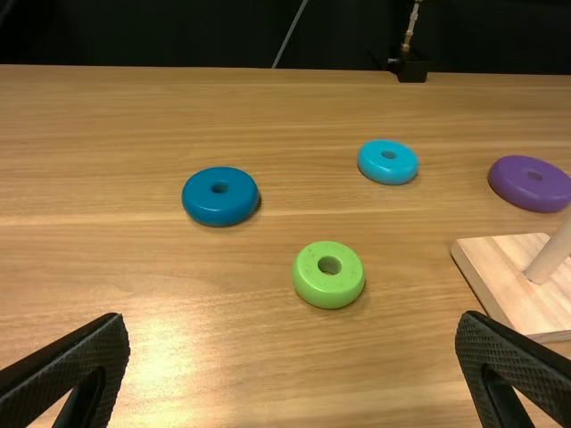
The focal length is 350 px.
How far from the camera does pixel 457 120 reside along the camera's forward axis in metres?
0.474

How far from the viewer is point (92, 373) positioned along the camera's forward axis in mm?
67

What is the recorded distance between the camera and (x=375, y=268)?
0.274 m

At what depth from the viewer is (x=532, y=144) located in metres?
0.439

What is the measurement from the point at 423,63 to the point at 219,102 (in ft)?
1.080

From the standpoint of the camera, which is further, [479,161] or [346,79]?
[346,79]

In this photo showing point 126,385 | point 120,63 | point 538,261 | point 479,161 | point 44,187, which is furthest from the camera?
point 120,63

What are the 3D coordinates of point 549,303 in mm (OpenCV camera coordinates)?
(177, 62, 235)

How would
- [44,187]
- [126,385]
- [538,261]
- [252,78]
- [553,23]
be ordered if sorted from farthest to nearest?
[553,23], [252,78], [44,187], [538,261], [126,385]

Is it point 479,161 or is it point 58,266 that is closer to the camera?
point 58,266

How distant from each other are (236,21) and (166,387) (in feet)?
1.884

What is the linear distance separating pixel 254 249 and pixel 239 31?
46.6 cm

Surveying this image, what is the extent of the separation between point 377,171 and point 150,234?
22.0cm

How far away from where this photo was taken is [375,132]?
435mm

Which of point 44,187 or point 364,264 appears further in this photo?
point 44,187

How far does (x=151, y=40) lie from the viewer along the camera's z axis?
587 mm

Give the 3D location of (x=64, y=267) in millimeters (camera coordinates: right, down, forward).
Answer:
(-167, 41, 258)

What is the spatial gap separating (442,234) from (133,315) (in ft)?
0.840

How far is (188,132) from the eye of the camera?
0.412m

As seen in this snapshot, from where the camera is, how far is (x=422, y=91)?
21.44 inches

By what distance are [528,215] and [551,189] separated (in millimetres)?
34

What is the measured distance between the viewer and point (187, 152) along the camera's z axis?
0.381 meters

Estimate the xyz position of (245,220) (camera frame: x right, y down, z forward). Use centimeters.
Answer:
(-3.7, 0.7, 30.6)
